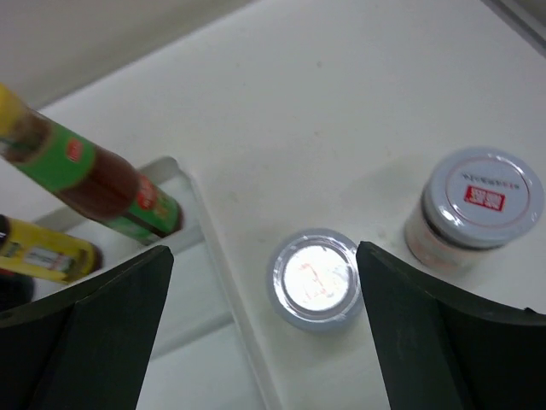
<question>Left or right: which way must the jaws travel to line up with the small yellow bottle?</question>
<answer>Left.</answer>
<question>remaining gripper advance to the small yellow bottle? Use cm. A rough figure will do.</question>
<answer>6 cm.</answer>
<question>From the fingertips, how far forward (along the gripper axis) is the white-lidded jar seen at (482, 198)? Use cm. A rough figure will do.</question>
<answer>5 cm.</answer>
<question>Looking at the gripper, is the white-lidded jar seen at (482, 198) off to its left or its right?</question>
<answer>Right.</answer>
